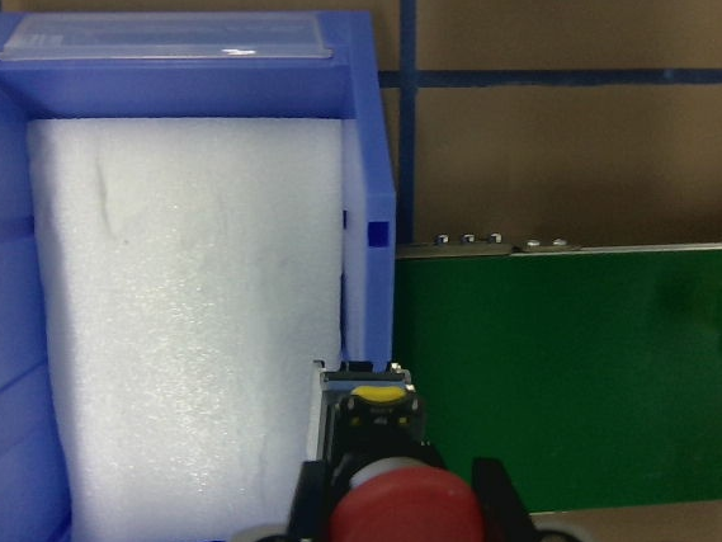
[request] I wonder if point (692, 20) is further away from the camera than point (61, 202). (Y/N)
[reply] Y.
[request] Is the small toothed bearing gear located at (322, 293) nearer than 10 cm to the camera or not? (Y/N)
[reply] Not in frame.
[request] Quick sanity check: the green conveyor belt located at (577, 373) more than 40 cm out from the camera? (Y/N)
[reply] N.
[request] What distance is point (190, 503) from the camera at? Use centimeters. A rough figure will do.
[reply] 35
